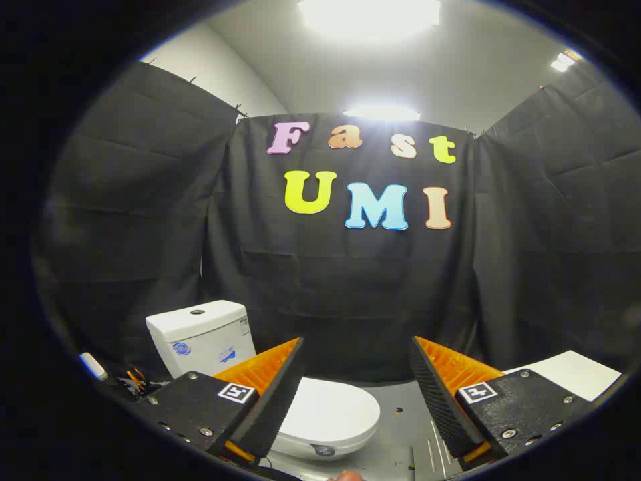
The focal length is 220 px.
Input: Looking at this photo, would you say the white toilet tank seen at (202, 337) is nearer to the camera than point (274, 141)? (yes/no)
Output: Yes.
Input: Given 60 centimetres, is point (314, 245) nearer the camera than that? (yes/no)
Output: No.
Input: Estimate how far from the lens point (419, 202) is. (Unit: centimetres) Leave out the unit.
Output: 113.6
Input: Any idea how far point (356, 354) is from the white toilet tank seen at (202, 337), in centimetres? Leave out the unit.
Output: 87.0
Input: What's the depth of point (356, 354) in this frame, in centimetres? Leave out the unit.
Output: 103.7
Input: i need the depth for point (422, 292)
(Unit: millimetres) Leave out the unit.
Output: 1043
